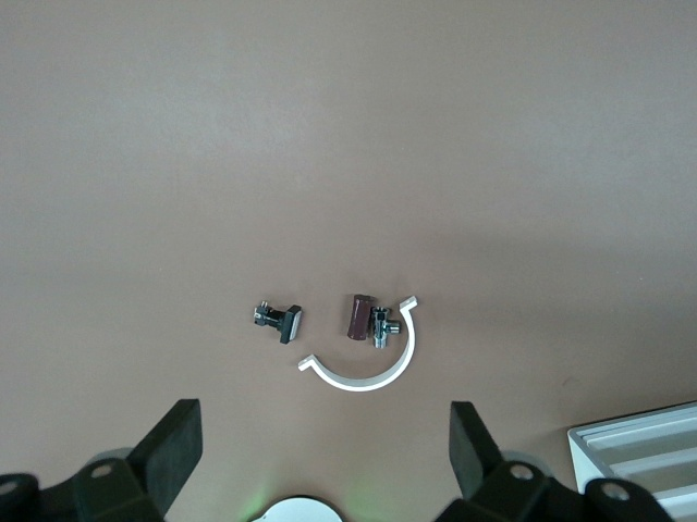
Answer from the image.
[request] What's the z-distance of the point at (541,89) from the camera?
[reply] About 54.8 centimetres.
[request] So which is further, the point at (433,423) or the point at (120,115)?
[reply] It's the point at (433,423).
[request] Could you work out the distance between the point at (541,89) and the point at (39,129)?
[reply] Straight line: 67.8 centimetres.
